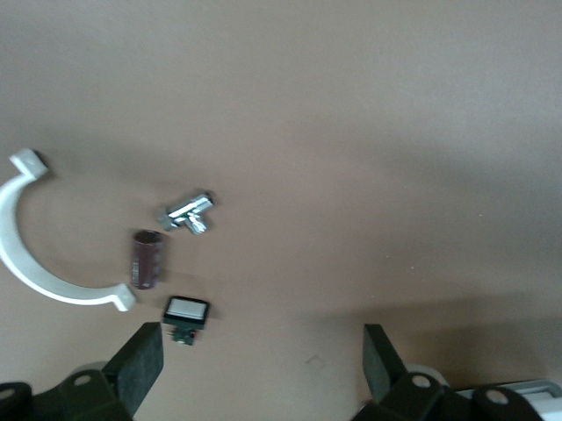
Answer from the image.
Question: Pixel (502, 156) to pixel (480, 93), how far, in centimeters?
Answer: 7.3 centimetres.

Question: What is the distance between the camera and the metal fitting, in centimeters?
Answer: 35.2 centimetres.

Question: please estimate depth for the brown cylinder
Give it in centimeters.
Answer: 36.7 centimetres.

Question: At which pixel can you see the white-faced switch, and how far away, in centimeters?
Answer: (186, 311), 39.6 centimetres

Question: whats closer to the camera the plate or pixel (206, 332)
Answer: Can't see any plate.

